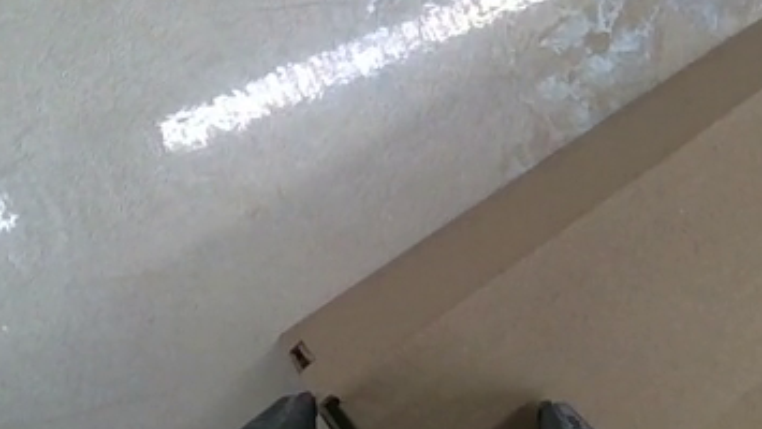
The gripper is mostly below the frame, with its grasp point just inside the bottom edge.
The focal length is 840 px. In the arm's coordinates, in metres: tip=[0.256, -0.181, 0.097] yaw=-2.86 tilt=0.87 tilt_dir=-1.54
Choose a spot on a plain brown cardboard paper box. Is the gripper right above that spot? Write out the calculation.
Plain brown cardboard paper box: pixel (737, 269)
Going straight down, the gripper lands at: (424, 413)
Error right in the image ≈ 0.060 m
Error up in the image ≈ 0.025 m
Image right, in the arm's axes = (cos(yaw), sin(yaw)) = (cos(-2.86), sin(-2.86)) = (-0.961, -0.278)
Image up, in the arm's axes = (-sin(yaw), cos(yaw)) = (0.278, -0.961)
Move = error right * image right + error up * image up = 0.060 * (-0.961, -0.278) + 0.025 * (0.278, -0.961) = (-0.051, -0.041) m
New position = tip + move = (0.256, -0.181) + (-0.051, -0.041) = (0.205, -0.222) m
Length of the move = sqrt((-0.051)^2 + (-0.041)^2) = 0.065 m
Lined up (within 0.02 m)? 0.065 >= 0.02, so no
